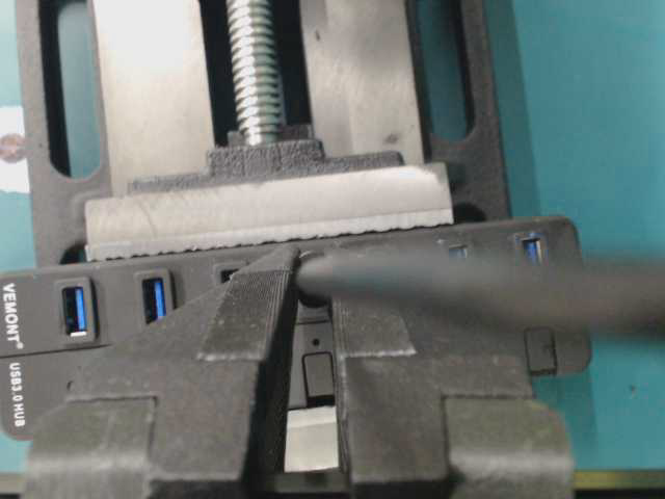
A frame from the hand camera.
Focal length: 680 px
**How much further from the lens than the spot at pixel (306, 243) is the spot at pixel (605, 63)?**
It's 2.4 inches deeper.

**What is the distance between the spot at pixel (306, 243) and the spot at pixel (481, 240), measured point to point?**
Estimated: 1.9 inches.

**How far apart, point to point, are the spot at pixel (628, 198) and the spot at pixel (584, 153)?**
They're about 0.9 inches apart.

**Could you estimate how far the spot at pixel (584, 153) is from the camera?**
About 9.6 inches.

**Now determine: the spot at pixel (481, 240) or the spot at pixel (586, 197), which is farther from the camera?**
Probably the spot at pixel (586, 197).

**What is the distance between the camera and the spot at pixel (628, 198)?**
I'd estimate 9.6 inches.

